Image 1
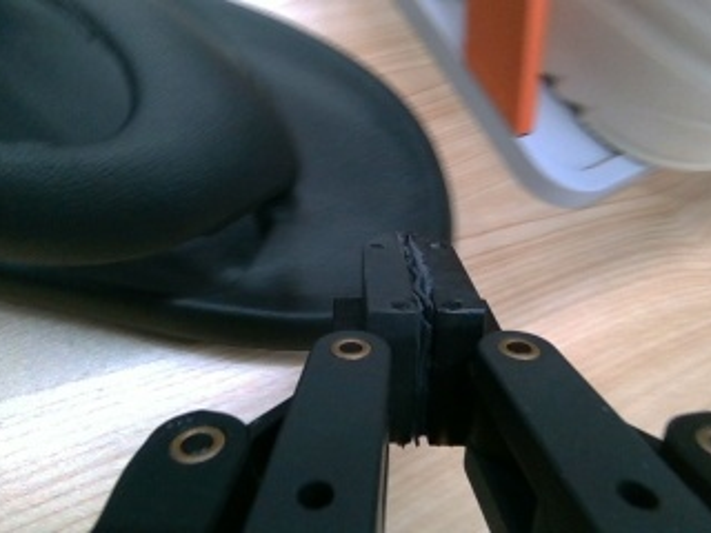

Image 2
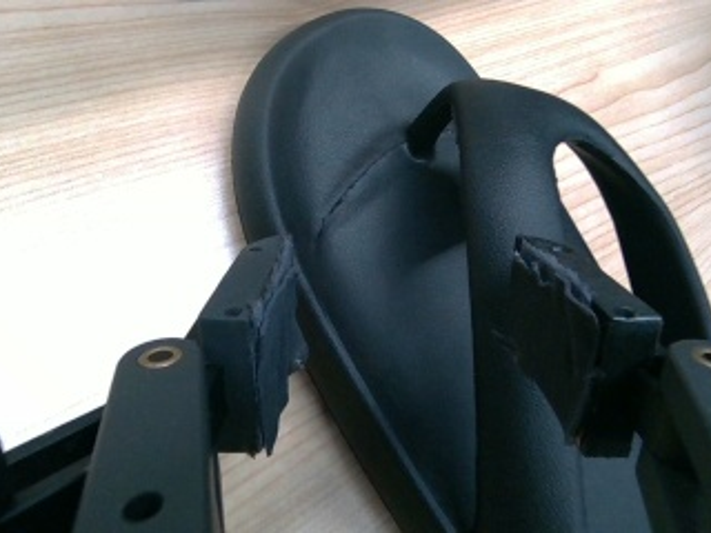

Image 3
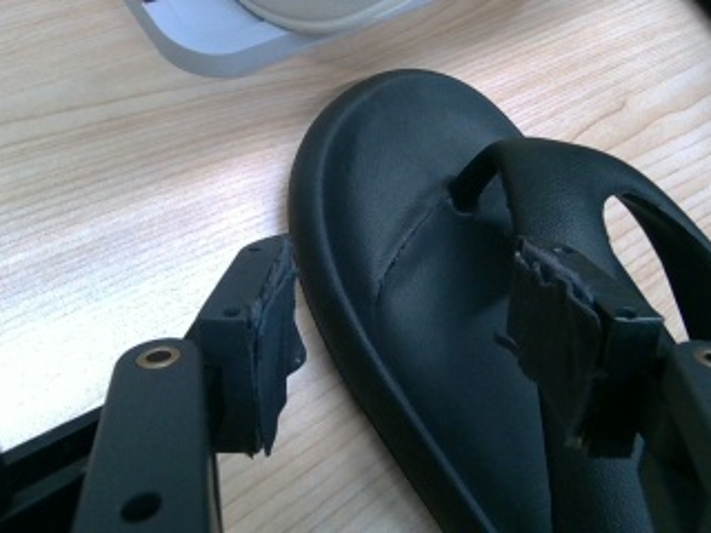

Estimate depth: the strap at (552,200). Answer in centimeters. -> around 13.6 cm
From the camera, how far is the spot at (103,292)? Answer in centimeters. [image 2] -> around 13.8 cm
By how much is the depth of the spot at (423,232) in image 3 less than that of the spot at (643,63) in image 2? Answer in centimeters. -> 9.3 cm
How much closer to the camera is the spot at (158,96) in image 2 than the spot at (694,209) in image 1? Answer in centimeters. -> 3.5 cm
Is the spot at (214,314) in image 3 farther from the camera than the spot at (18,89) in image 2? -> no
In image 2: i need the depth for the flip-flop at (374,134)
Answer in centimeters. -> around 16.9 cm
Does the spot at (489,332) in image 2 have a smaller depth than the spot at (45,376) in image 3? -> yes
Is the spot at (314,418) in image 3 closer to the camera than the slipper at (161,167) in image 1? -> no
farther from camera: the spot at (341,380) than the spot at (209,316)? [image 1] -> no
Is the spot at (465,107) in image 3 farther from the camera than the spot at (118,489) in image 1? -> yes
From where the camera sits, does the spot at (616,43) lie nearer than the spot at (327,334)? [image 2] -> no
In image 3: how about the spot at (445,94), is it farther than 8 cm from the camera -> yes
